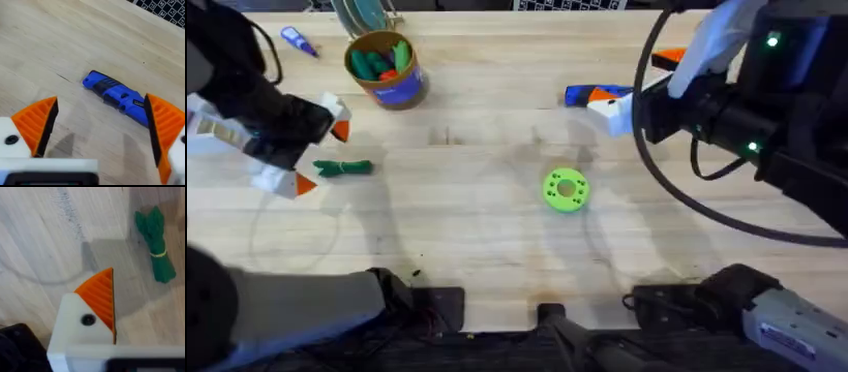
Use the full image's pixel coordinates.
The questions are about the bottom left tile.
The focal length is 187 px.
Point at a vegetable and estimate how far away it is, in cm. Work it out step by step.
Pixel: (155, 251)
Opposite edges: (147, 213), (168, 281)
Size in the image = √((168 - 147)² + (281 - 213)²) = 71 px
True size ≈ 9.5 cm
Distance = focal length · true size / size in the image = 187 · 9.5 / 71 = 25.0 cm
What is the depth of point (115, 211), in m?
0.24
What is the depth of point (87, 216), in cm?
24.0
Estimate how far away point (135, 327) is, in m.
0.30
